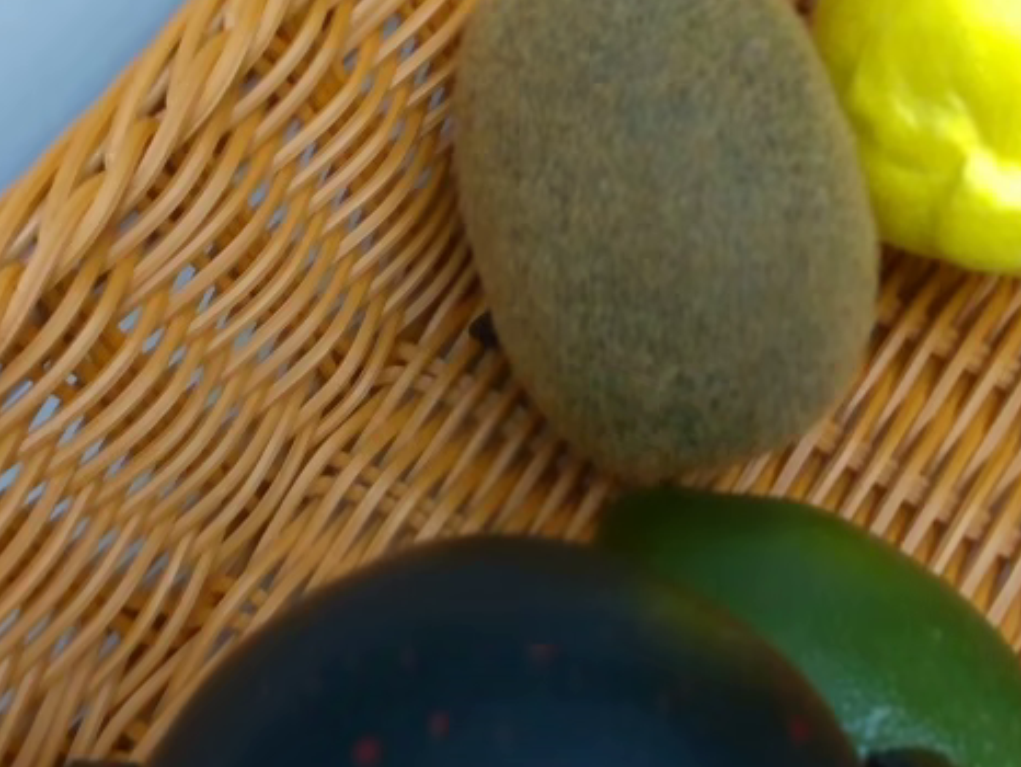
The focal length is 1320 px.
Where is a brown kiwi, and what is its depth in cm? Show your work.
Position in the image: (667, 193)
Opposite edges: (473, 252), (854, 140)
Size in pixels = sqrt((854 - 473)^2 + (252 - 140)^2) = 397 px
Physical size: about 5.2 cm
Depth = focal length * physical size / size in pixels = 1320 * 5.2 / 397 = 17.3 cm
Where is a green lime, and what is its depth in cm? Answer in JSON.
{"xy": [888, 645], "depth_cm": 14.2}
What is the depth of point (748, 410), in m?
0.171
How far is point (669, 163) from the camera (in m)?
0.166
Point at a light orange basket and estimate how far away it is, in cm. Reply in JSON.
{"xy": [79, 494], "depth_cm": 18.2}
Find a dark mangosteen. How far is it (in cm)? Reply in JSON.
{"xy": [505, 765], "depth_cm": 8.2}
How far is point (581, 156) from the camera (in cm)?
17.0
